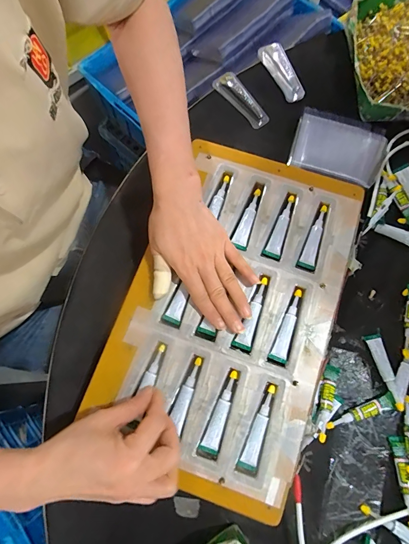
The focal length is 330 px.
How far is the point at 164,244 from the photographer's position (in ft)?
1.15

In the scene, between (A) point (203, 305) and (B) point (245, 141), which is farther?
(B) point (245, 141)

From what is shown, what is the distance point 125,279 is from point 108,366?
0.363 ft

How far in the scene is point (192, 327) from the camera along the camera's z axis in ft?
1.20

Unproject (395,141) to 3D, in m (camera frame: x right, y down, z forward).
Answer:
(0.277, -0.189, 0.472)

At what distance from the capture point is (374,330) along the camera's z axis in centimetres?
40.5

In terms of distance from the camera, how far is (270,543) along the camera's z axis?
13.71 inches

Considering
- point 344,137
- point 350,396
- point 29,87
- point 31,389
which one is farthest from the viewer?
point 31,389

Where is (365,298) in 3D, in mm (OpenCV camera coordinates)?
(206, 34, 417)

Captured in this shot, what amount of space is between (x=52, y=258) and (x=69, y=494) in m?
0.24

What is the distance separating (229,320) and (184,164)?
0.567 feet

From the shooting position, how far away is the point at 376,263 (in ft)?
1.40

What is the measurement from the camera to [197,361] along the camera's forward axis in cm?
36.0

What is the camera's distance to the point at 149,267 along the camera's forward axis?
1.258 feet

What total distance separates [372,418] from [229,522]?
19.7cm

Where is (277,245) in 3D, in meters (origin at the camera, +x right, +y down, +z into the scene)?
(0.089, -0.032, 0.397)

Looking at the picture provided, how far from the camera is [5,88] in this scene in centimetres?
20.2

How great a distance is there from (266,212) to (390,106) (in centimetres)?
25.2

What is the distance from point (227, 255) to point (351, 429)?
245 mm

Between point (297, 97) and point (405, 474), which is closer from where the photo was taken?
point (405, 474)

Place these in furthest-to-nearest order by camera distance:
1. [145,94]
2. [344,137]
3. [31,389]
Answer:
1. [31,389]
2. [344,137]
3. [145,94]

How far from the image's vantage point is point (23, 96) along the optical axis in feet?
0.70
